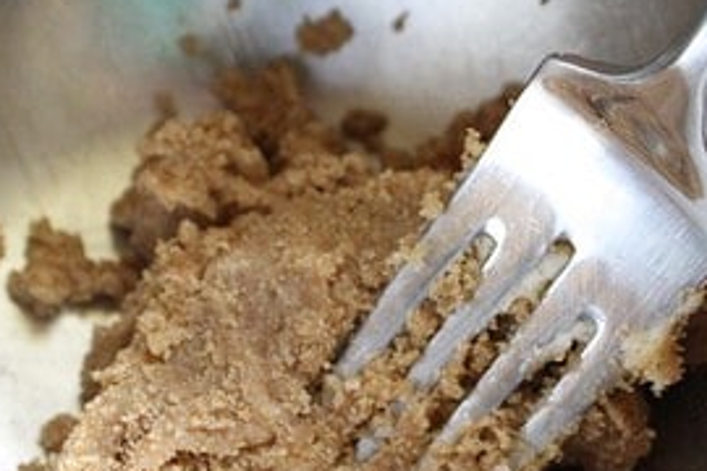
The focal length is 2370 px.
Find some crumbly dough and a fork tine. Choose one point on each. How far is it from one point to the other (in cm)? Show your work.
Crumbly dough: pixel (263, 396), depth ~ 29.3 cm
Fork tine: pixel (412, 281), depth ~ 29.3 cm
Difference across the image ~ 2.3 cm
Depth difference = 29.3 - 29.3 = 0.0 cm
Distance = sqrt(difference across the image**2 + depth difference**2) = sqrt(2.3**2 + 0.0**2) = 2.3 cm
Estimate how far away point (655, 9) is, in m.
0.321
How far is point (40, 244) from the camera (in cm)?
32.7
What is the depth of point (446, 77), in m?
0.337
